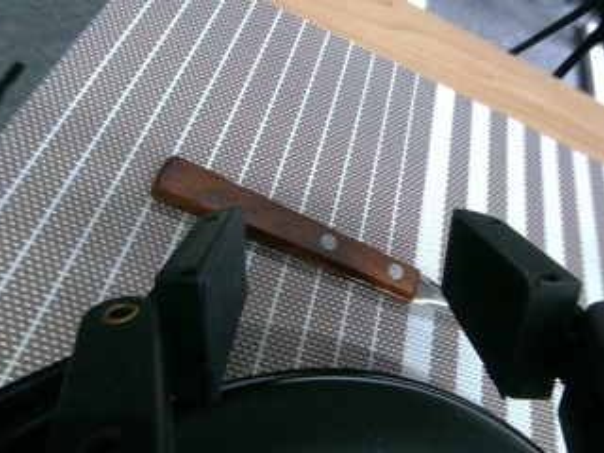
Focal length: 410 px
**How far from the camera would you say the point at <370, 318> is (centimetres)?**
That's 14.7 centimetres.

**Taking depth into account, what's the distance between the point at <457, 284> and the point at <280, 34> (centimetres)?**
The distance is about 14.9 centimetres.

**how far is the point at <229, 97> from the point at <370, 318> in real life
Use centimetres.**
Approximately 10.4 centimetres.

